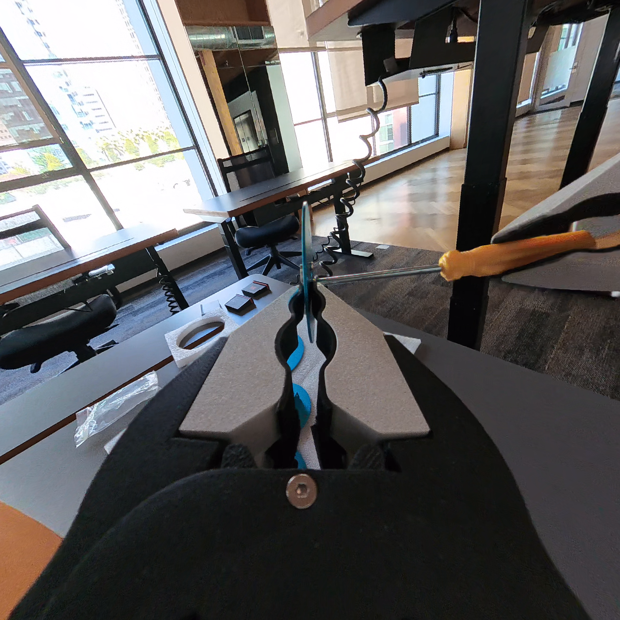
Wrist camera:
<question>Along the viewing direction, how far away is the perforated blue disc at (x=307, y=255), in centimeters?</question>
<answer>From where the picture was taken, the perforated blue disc at (x=307, y=255) is about 12.0 centimeters away.</answer>
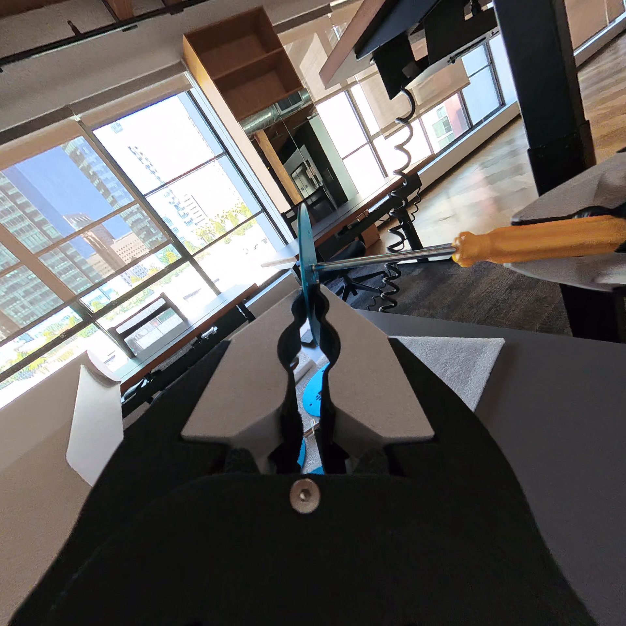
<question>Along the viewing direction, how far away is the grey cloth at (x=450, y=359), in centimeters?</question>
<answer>From where the picture was taken, the grey cloth at (x=450, y=359) is about 31.5 centimeters away.</answer>
